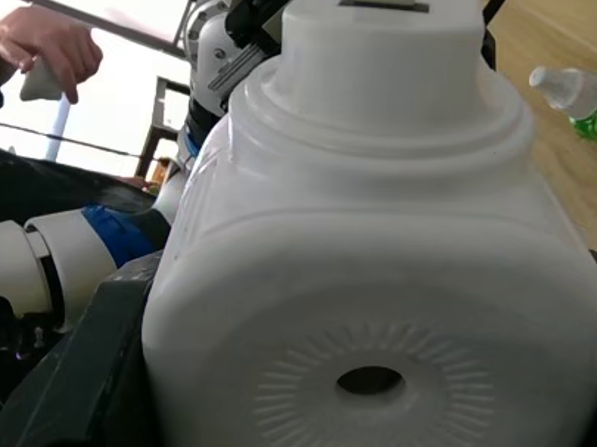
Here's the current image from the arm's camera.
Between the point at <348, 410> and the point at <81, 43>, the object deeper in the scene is the point at <81, 43>.
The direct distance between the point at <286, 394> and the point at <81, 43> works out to 786 millimeters.
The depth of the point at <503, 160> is 63 millimeters.
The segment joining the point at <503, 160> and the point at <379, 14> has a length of 21 millimeters.
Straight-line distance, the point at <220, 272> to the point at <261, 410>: 23 millimeters.
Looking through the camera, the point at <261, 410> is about 73 millimeters away.
